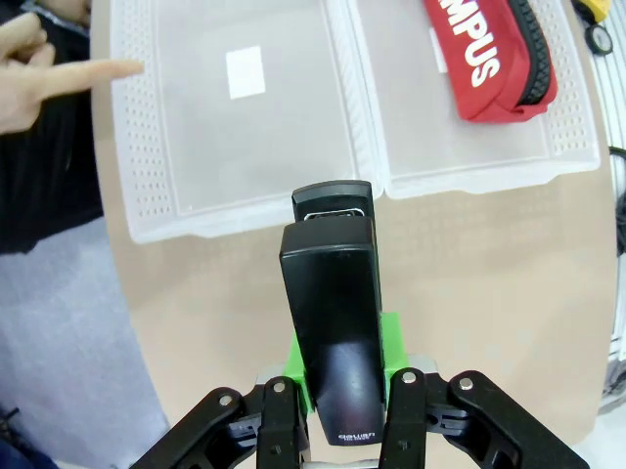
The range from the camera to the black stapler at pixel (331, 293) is 10cm.
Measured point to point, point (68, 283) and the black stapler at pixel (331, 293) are 171cm apart.
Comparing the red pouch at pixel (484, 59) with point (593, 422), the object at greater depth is point (593, 422).
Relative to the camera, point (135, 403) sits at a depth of 142cm.
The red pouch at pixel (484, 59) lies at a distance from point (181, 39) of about 30cm.
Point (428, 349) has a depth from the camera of 36cm.
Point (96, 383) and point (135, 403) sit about 24cm from each other.
